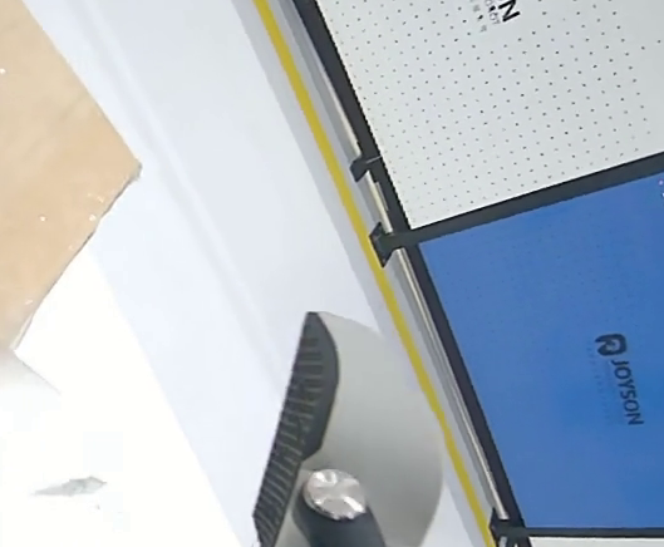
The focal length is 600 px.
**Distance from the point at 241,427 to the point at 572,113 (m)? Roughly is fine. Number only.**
1.4

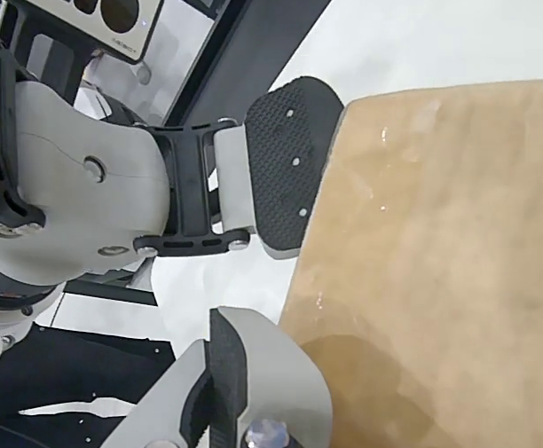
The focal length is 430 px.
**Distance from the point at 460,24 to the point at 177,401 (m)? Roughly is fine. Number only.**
0.3

